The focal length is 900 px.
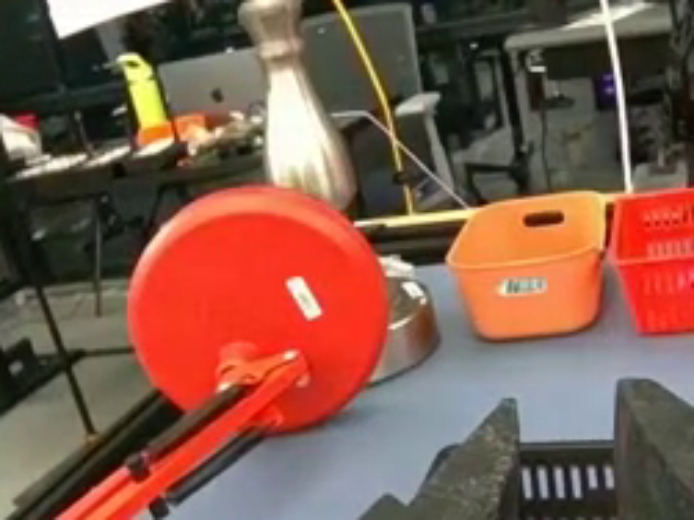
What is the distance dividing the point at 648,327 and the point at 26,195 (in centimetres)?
198.2

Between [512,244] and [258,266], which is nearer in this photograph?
[258,266]

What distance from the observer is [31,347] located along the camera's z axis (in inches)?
124.98

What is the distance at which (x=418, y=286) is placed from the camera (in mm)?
644

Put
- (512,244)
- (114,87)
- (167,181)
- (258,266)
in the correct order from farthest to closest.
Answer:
(114,87), (167,181), (512,244), (258,266)

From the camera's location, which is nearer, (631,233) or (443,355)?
(443,355)

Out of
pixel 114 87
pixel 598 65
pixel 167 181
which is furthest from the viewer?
pixel 114 87

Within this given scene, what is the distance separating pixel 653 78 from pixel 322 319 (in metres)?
0.691

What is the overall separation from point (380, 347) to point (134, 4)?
9.11 inches

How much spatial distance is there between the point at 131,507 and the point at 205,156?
5.549 feet

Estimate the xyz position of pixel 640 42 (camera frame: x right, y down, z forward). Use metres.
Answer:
(0.353, -0.262, 1.044)

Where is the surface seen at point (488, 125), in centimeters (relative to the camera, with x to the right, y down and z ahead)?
(55.1, -51.8, 343.2)

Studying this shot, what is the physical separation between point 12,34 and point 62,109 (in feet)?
0.778

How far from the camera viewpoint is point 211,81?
2336mm

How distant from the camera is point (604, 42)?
1072 millimetres

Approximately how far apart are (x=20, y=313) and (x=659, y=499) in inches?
144.25

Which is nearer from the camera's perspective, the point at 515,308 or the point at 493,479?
the point at 493,479

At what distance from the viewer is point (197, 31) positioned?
2.550 meters

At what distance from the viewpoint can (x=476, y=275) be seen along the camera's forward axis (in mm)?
585

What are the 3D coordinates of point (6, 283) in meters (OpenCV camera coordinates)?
(-1.115, 0.080, 3.144)

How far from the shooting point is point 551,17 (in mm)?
1220

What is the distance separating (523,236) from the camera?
70.2 cm

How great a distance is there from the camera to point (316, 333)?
0.514m
